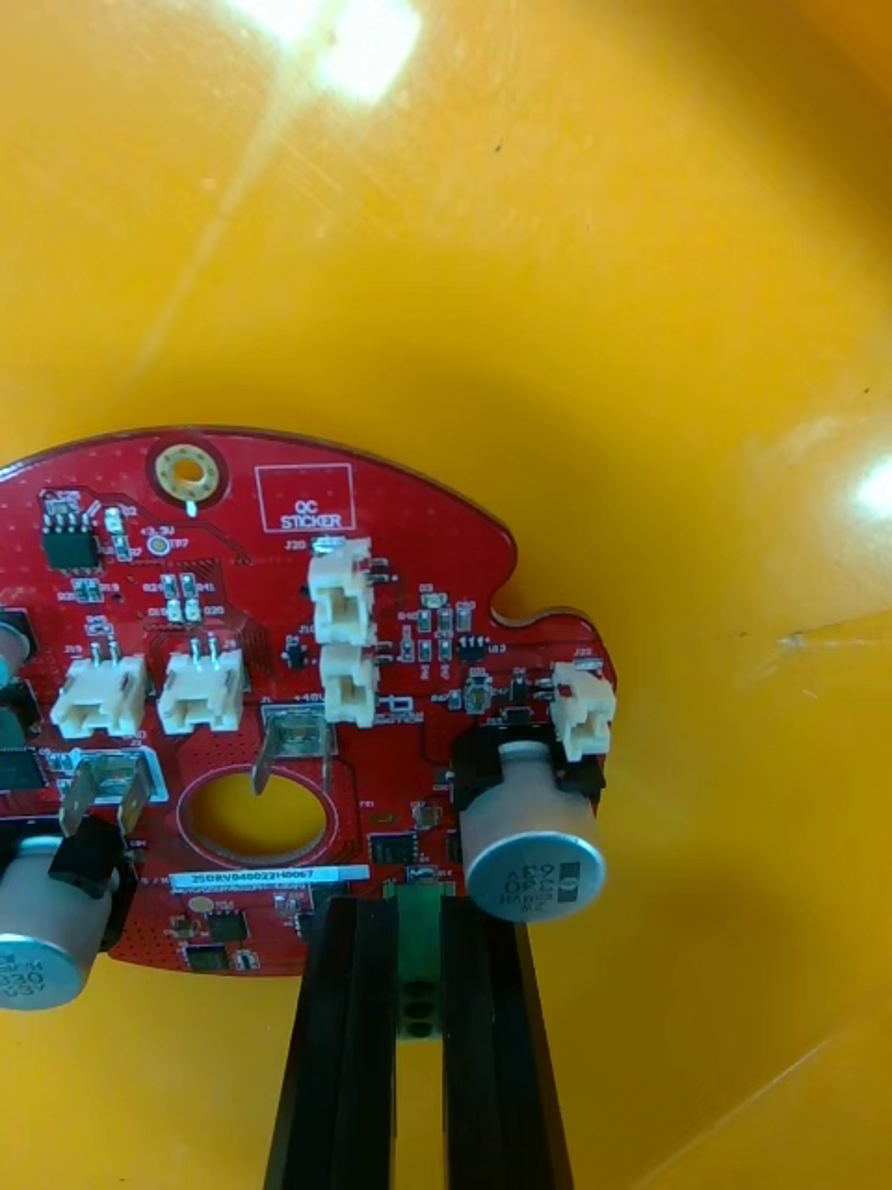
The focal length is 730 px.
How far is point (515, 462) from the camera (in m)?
0.087
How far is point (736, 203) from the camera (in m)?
0.077
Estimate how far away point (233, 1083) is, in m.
0.128
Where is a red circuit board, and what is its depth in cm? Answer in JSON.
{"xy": [249, 555], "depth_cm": 7.8}
